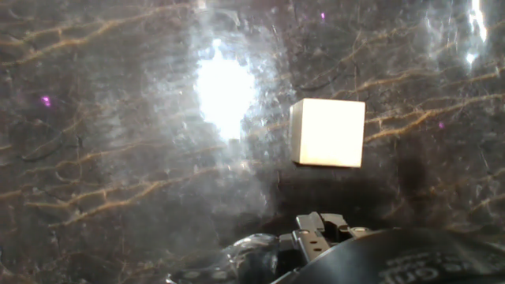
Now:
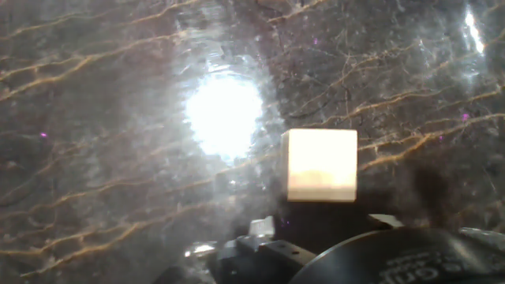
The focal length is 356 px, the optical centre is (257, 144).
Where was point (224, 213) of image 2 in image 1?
[237, 176]
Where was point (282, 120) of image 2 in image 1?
[294, 91]
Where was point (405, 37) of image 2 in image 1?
[414, 17]
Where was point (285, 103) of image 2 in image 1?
[297, 76]
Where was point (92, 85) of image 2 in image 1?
[115, 50]
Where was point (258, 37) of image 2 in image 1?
[274, 9]
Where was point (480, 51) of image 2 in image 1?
[483, 35]
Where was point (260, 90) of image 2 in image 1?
[274, 61]
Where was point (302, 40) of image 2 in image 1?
[316, 14]
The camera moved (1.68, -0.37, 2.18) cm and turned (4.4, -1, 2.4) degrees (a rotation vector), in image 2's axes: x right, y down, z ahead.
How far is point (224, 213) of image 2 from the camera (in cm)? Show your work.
Same point in image 1: (237, 176)
Lens distortion: small
Without the rotation = (237, 176) rotated by (-4.4, 1, -2.4) degrees = (245, 204)
Parallax in x = 245 − 224 = 21 px
Pixels from centre = 245 − 257 = -12 px
Depth = (focal length × move right − pixels from centre × move ahead) ÷ parallax = (356 × 1.68 − (-12) × 2.18) ÷ 21 = (598.08 − (-26.16)) ÷ 21 = 624.24 ÷ 21 = 29.7 cm
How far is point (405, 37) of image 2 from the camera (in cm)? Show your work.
Same point in image 1: (414, 17)
Lens distortion: small
Without the rotation = (414, 17) rotated by (-4.4, 1, -2.4) degrees = (413, 40)
Parallax in x = 413 − 405 = 8 px, too small to triangulate
Estimated depth ≈ 31.2 cm
